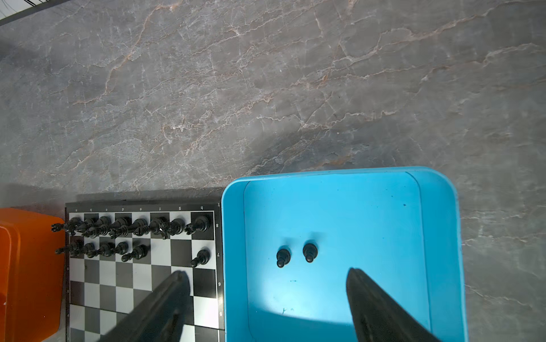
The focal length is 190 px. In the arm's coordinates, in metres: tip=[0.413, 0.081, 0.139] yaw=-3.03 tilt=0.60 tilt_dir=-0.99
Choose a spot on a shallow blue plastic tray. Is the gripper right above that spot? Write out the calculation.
Shallow blue plastic tray: at (378, 219)
Spot straight below the gripper: (297, 225)
Offset right in the image ≈ 0.080 m
Offset up in the image ≈ 0.010 m
Image right, in the arm's axes = (cos(yaw), sin(yaw)) = (cos(-3.03), sin(-3.03)) = (-0.994, -0.111)
Image up, in the arm's axes = (-sin(yaw), cos(yaw)) = (0.111, -0.994)
Move = offset right · image right + offset up · image up = 0.080 · (-0.994, -0.111) + 0.010 · (0.111, -0.994) = (-0.078, -0.019) m
Goal = tip + move = (0.413, 0.081) + (-0.078, -0.019) = (0.335, 0.062) m
Distance to move = √((-0.078)² + (-0.019)²) = 0.080 m
Lined up (within 0.02 m)? 0.080 ≥ 0.02, so no
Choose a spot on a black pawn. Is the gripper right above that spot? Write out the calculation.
Black pawn: at (283, 254)
Spot straight below the gripper: (297, 225)
Offset right in the image ≈ -0.015 m
Offset up in the image ≈ -0.028 m
Image right, in the arm's axes = (cos(yaw), sin(yaw)) = (cos(-3.03), sin(-3.03)) = (-0.994, -0.111)
Image up, in the arm's axes = (-sin(yaw), cos(yaw)) = (0.111, -0.994)
Move = offset right · image right + offset up · image up = -0.015 · (-0.994, -0.111) + (-0.028) · (0.111, -0.994) = (0.012, 0.029) m
Goal = tip + move = (0.413, 0.081) + (0.012, 0.029) = (0.425, 0.110) m
Distance to move = √(0.012² + 0.029²) = 0.031 m
Lined up (within 0.02 m)? 0.031 ≥ 0.02, so no
